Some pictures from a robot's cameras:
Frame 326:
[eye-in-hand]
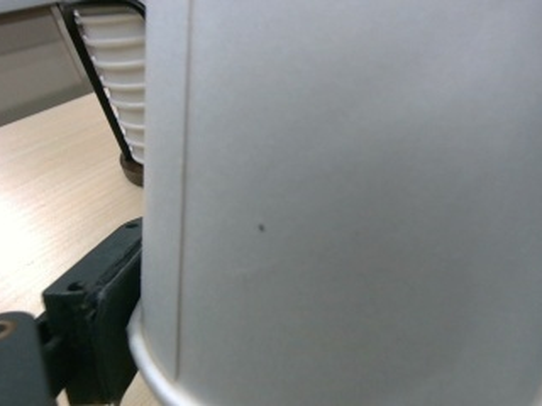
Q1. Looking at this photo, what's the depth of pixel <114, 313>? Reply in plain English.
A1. It's 6.9 centimeters away.

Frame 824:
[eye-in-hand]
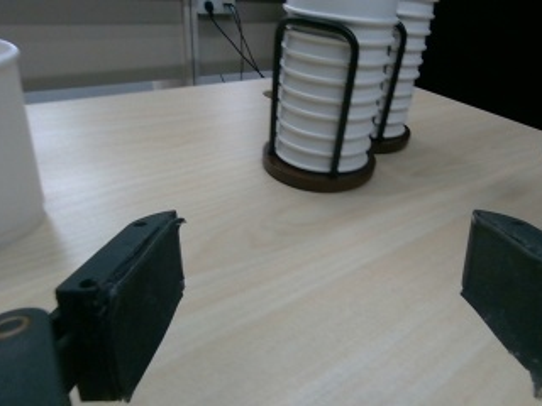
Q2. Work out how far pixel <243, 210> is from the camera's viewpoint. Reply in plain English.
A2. 28.4 centimeters.

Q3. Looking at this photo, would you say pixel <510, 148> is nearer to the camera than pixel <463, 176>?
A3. No.

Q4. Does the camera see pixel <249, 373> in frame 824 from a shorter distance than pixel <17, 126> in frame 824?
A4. Yes.

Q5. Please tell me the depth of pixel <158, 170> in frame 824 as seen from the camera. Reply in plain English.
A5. Looks like 33.0 centimeters.

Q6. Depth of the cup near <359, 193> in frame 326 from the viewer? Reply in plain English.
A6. About 5.0 centimeters.

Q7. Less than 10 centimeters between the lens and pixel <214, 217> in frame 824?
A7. No.

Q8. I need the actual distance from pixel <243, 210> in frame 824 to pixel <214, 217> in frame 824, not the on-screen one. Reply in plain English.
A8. Somewhere around 2.3 centimeters.

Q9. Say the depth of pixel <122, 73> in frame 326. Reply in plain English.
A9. About 25.0 centimeters from the camera.

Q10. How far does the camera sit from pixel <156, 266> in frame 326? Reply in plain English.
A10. Close to 6.5 centimeters.

